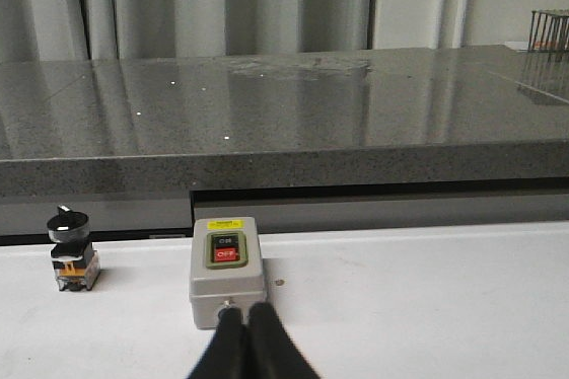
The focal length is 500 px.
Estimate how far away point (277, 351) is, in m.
0.09
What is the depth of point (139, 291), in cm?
45.0
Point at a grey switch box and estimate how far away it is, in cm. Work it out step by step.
Pixel: (227, 274)
Edges: (190, 275), (262, 266)
Apparent size = √((262 − 190)² + (275 − 266)²) = 73 px
Actual size ≈ 5.6 cm
Distance from the camera = focal length × actual size / apparent size = 500 × 5.6 / 73 = 38.4 cm
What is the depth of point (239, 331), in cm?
9.8
